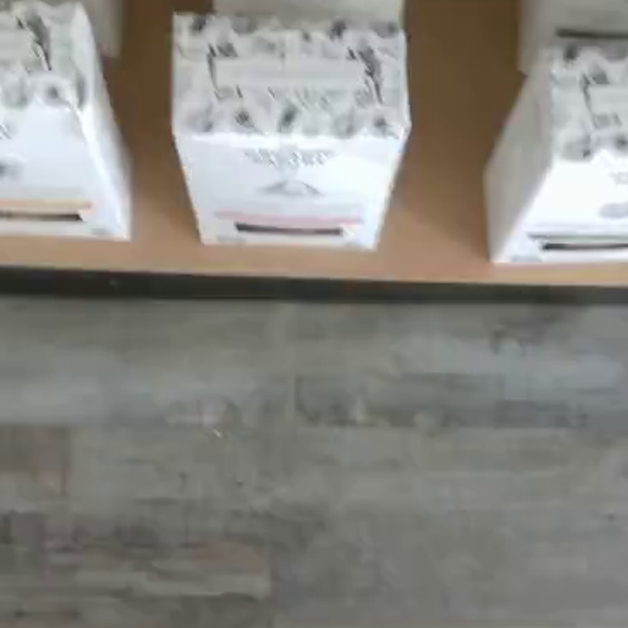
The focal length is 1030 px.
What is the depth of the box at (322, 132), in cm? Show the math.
Real size: about 12.1 cm
Endpoints: (173, 129), (406, 135)
Size in pixels = sqrt((406 - 173)^2 + (135 - 129)^2) = 233 px
Depth = focal length * real size / size in pixels = 1030 * 12.1 / 233 = 53.5 cm
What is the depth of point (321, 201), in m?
0.62
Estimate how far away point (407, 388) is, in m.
0.77
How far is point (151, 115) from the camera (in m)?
0.72
